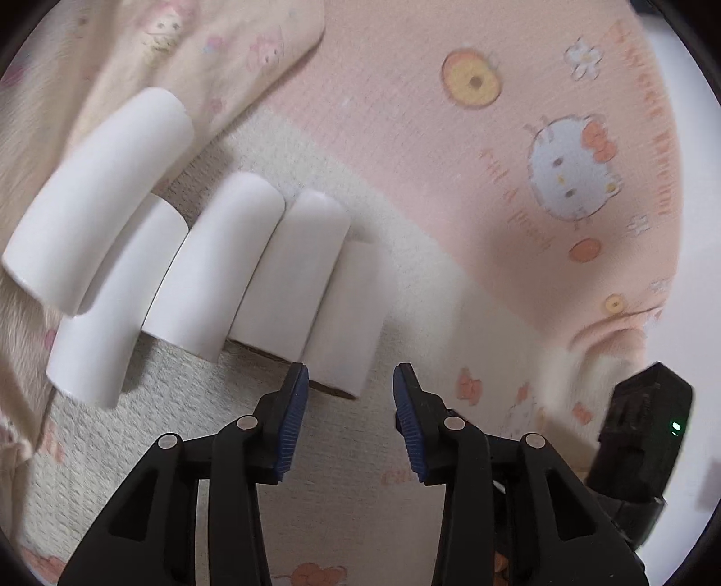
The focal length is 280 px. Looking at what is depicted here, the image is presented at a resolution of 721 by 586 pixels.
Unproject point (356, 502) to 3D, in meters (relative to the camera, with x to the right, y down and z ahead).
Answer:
(-0.001, 0.164, 0.183)

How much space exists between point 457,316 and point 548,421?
13.11 inches

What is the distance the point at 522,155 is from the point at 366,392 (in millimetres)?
296

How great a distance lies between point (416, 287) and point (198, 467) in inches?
9.23

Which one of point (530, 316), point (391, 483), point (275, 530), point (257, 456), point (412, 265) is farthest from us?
point (530, 316)

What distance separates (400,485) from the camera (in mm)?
206

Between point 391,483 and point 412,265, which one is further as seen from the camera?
point 412,265

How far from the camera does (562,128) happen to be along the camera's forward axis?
0.197m

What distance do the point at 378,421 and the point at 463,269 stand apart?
199 mm

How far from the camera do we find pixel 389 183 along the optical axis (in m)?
0.260

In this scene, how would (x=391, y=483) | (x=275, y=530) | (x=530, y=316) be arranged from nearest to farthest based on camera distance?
(x=275, y=530)
(x=391, y=483)
(x=530, y=316)

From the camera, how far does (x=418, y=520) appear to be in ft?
0.679

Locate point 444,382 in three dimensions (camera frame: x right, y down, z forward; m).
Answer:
(0.086, 0.081, 0.258)

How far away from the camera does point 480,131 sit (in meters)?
0.230

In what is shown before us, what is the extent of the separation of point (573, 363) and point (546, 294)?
0.677 ft

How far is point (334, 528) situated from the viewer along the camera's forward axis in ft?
0.546

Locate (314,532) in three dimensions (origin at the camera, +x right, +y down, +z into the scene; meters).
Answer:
(-0.033, 0.180, 0.158)

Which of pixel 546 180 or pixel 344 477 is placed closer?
pixel 344 477

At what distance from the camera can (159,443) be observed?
6.2 centimetres

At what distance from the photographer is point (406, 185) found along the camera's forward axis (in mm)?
267

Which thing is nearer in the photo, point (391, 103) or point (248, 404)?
point (248, 404)

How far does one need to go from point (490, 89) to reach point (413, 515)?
42.1cm

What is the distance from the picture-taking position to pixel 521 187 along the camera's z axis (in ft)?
0.892
